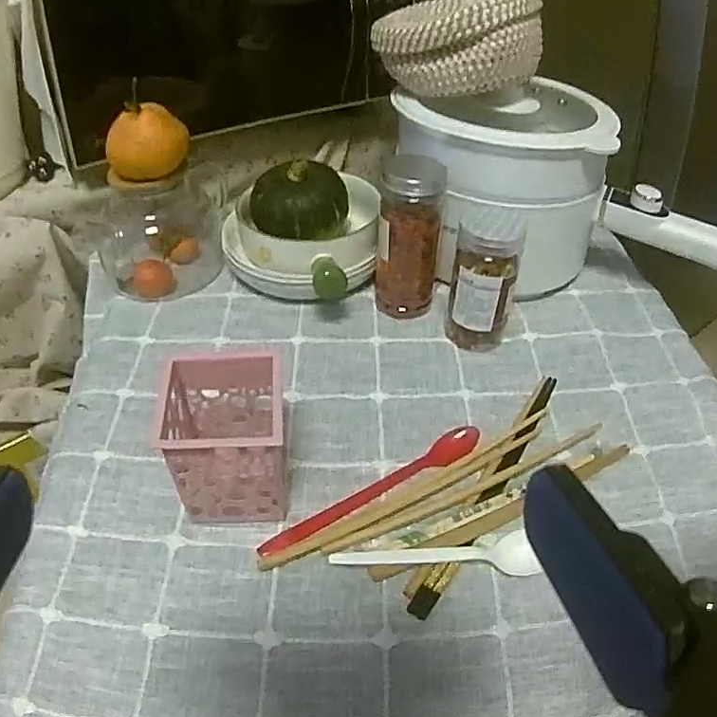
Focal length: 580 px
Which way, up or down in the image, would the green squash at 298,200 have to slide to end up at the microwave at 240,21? Up
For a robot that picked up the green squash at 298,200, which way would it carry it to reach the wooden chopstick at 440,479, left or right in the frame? Right
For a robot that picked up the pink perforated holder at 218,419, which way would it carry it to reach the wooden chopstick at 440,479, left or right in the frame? Right
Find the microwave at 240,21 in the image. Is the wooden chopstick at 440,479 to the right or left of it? Right
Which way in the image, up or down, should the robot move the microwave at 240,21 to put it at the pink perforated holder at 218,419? Down
